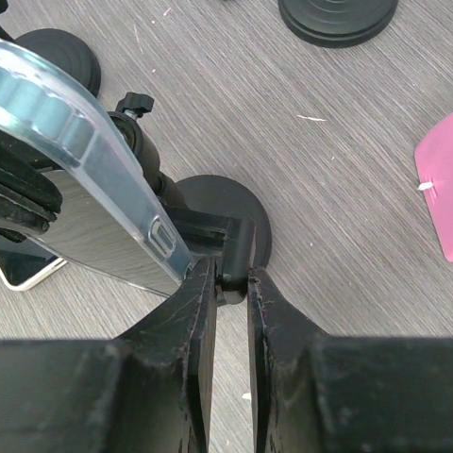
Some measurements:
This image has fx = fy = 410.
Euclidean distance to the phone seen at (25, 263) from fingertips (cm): 28.0
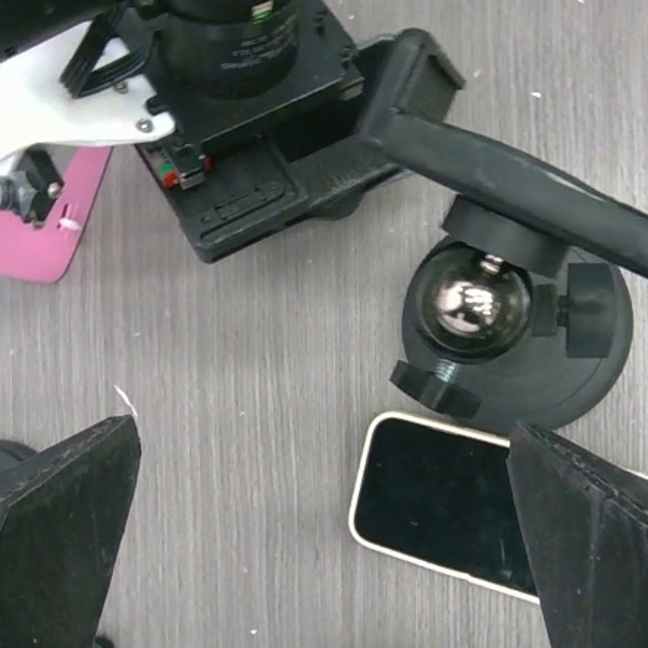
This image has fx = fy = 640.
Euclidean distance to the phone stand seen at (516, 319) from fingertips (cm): 5.2
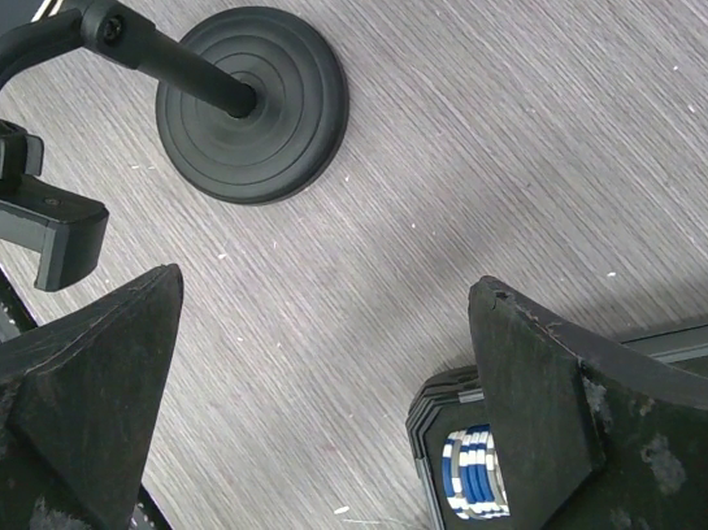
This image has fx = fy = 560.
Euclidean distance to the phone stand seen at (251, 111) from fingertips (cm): 18.2
